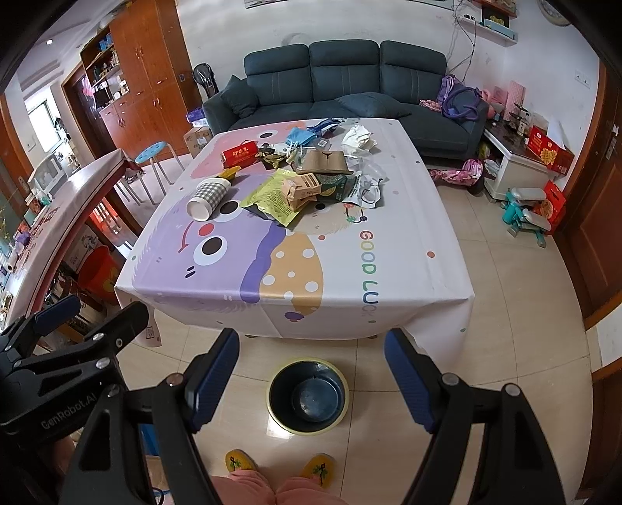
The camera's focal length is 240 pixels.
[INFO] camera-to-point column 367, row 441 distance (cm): 67.2
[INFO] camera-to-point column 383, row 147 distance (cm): 52.8
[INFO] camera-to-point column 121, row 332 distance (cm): 9.1
